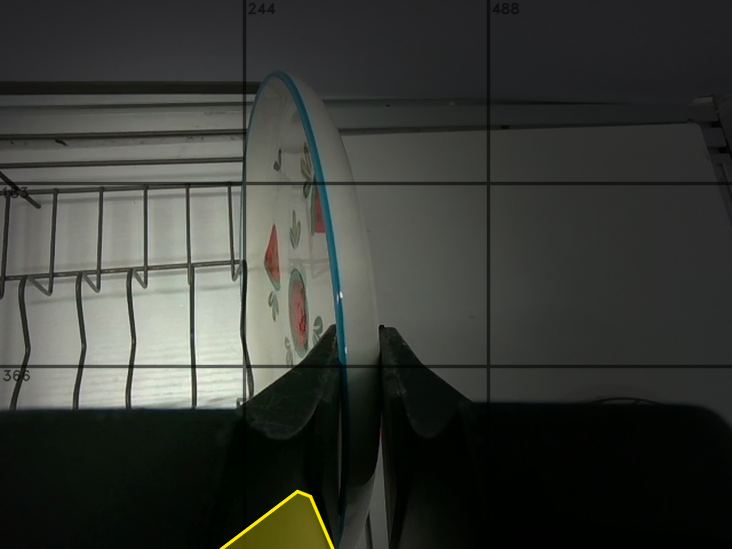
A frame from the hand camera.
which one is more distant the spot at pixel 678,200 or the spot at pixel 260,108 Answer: The spot at pixel 678,200
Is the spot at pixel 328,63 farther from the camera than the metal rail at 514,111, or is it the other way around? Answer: The metal rail at 514,111
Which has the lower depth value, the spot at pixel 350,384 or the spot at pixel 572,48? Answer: The spot at pixel 350,384
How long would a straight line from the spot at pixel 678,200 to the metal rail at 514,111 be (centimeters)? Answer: 17.5 centimeters
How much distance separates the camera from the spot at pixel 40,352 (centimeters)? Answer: 30.8 centimeters
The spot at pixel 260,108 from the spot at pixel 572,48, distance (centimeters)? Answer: 28.5 centimeters
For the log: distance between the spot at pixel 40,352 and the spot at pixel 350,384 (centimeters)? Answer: 29.9 centimeters
